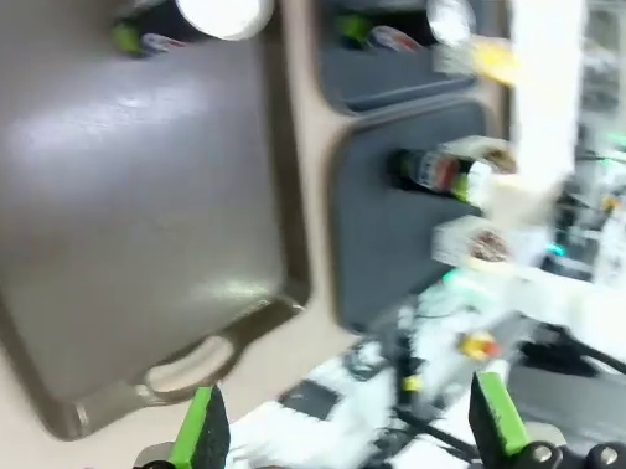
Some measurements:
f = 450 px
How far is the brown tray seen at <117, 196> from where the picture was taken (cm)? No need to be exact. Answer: 31cm.
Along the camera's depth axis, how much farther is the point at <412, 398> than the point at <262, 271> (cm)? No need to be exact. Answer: 55cm.
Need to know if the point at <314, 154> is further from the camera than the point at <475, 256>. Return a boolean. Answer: False
